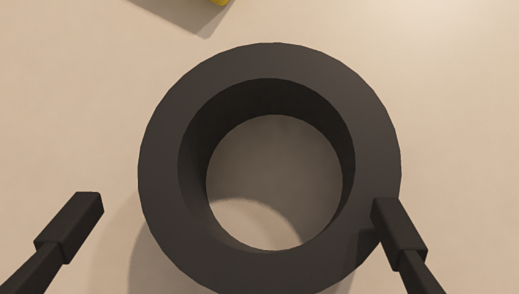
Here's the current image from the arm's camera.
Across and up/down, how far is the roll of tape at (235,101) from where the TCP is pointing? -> Left: 0.4 centimeters, up: 2.0 centimeters.
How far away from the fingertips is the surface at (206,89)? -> 5.8 centimeters.
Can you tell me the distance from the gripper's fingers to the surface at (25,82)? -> 18.6 centimeters.
